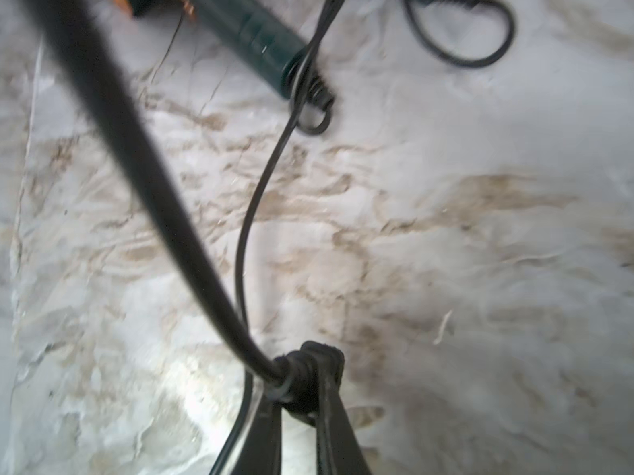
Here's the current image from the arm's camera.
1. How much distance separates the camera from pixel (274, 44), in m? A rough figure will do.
0.16
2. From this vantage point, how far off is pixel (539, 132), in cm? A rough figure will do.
16
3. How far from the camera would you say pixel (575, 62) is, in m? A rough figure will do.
0.17
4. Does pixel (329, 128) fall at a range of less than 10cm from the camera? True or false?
False
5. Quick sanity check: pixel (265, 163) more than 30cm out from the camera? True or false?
False
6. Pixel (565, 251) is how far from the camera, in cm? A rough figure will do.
14
